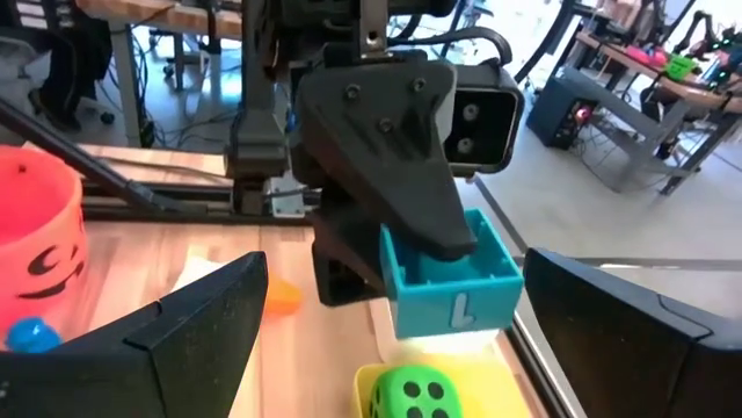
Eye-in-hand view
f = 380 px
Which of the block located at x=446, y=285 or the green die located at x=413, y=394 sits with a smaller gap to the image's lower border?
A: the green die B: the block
A
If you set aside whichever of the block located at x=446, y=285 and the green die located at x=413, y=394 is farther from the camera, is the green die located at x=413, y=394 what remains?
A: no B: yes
A
